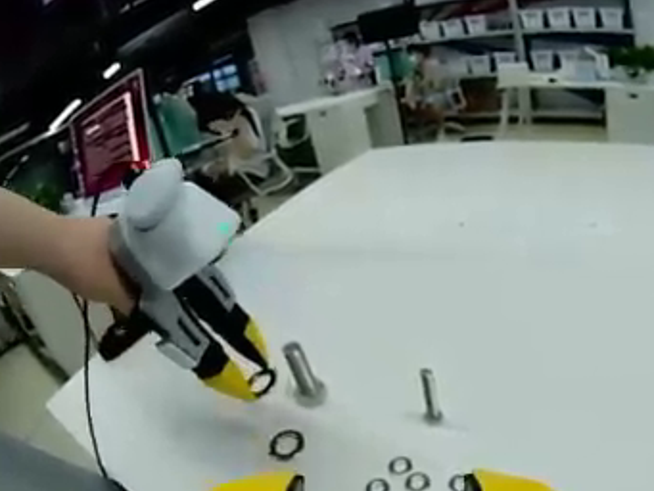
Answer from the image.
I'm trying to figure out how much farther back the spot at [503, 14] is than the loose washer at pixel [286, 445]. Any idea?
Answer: 408.6 centimeters
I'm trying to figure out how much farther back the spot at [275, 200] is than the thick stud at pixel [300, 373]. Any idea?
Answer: 329.4 centimeters
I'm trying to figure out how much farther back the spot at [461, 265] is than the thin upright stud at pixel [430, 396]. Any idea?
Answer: 23.7 centimeters
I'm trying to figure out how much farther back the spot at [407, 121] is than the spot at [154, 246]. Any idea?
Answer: 407.7 centimeters
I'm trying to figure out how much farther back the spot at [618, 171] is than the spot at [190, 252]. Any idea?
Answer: 47.8 centimeters
